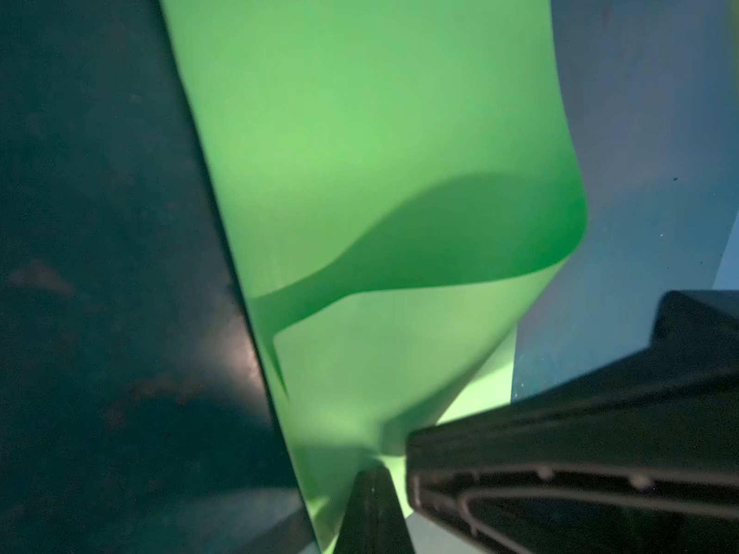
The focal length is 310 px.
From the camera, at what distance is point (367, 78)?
2.48 inches

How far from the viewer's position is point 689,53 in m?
0.164

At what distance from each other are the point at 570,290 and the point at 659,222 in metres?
0.118

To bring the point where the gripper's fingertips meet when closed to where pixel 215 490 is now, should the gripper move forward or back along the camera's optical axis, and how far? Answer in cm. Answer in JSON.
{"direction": "back", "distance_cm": 2.6}

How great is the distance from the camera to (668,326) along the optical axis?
0.100 meters

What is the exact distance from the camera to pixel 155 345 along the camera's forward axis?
5.4 centimetres

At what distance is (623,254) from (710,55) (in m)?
0.124

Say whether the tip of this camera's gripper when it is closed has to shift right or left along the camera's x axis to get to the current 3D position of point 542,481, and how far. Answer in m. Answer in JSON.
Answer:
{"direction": "right", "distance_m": 0.039}

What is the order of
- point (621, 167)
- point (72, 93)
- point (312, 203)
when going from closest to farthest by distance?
1. point (72, 93)
2. point (312, 203)
3. point (621, 167)

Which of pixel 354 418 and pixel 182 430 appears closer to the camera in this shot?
pixel 182 430

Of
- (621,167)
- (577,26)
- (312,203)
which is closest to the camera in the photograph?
(312,203)

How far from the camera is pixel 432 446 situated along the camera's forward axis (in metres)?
0.083

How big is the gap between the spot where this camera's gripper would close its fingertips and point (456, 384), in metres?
0.038

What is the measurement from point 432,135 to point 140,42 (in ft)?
0.183

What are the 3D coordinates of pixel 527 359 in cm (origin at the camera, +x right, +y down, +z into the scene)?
(7.2, 3.6, 14.0)

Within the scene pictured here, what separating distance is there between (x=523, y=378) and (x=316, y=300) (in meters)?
0.118

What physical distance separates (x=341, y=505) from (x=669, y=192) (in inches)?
10.19

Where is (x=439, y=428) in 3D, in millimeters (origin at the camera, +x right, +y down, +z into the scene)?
(20, 40, 86)

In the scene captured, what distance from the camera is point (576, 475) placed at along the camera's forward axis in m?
0.065

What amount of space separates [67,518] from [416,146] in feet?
0.309

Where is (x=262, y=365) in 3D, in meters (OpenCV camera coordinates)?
(-0.023, 0.018, 0.067)

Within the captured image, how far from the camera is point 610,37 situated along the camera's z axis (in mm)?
117

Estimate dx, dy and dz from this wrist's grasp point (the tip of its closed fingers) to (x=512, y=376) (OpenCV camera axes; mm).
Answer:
(62, -13, 42)

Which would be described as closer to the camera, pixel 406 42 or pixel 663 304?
pixel 406 42

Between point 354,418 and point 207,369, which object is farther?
point 354,418

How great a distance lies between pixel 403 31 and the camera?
66 millimetres

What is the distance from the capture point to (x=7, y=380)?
0.147 ft
